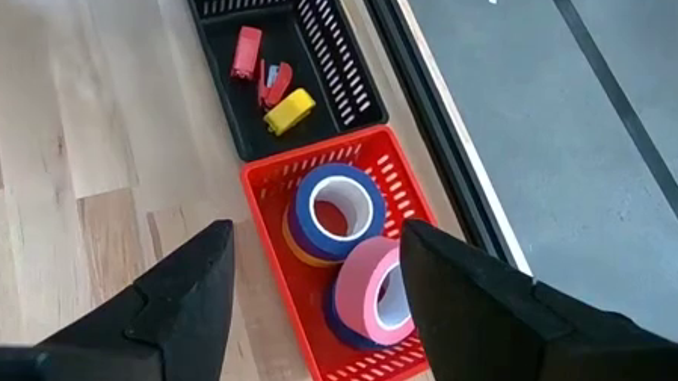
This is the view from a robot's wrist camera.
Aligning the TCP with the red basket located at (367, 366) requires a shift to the right.
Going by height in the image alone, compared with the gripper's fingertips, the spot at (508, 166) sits higher.
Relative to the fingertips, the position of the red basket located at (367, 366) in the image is lower.
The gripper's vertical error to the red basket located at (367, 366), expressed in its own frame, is 181 millimeters down.
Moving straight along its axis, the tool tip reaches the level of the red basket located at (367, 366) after 148 millimeters.
